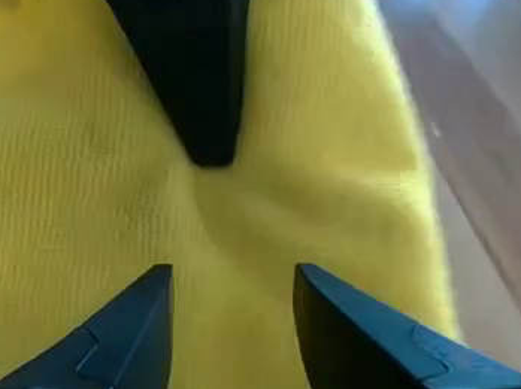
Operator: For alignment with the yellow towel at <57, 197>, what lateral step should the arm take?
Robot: 49 millimeters to the left
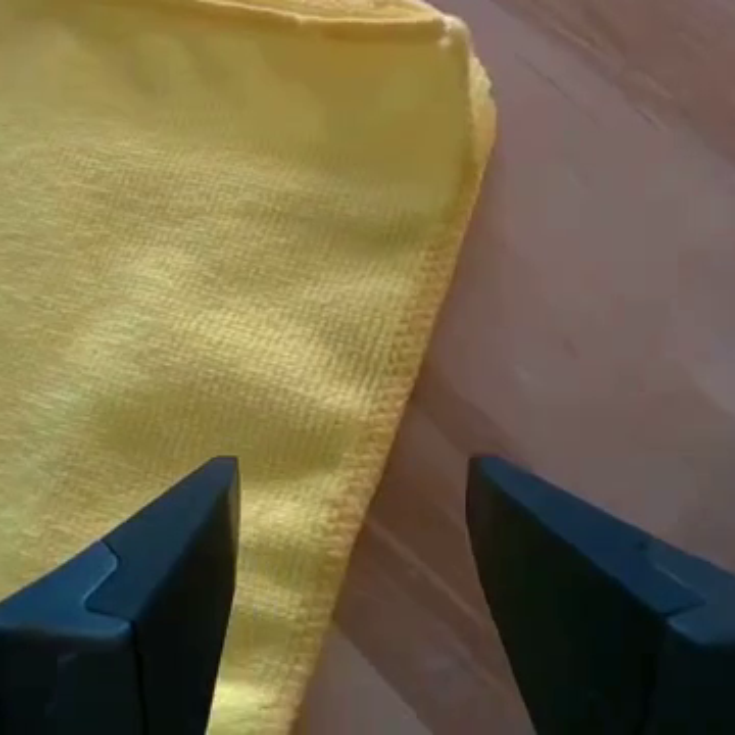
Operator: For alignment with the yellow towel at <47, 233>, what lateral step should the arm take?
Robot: 74 millimeters to the left
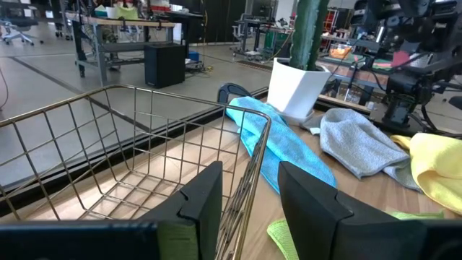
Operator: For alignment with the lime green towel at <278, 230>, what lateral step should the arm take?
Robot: 42 millimeters to the right
